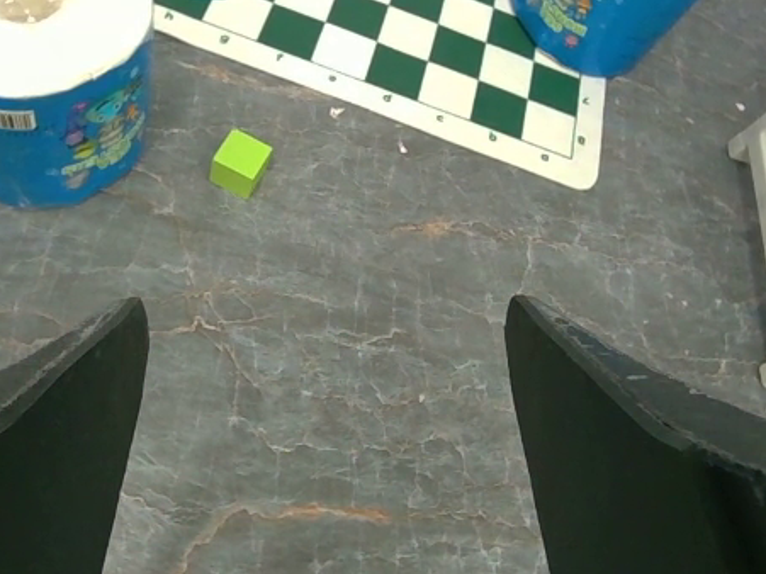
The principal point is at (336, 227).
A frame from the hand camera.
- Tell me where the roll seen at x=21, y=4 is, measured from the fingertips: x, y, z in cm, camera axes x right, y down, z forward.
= -13.5, -11.5, 16.9
